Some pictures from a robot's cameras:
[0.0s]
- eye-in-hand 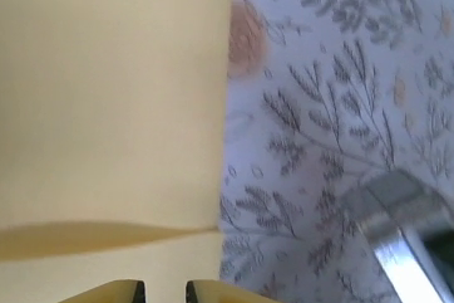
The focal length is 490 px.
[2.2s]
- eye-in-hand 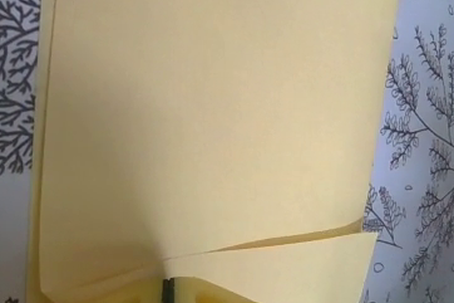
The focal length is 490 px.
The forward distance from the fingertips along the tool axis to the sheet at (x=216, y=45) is 1in.
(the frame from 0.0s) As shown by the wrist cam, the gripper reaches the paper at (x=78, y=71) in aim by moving up.
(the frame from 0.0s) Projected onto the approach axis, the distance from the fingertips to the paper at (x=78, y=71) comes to 2in.
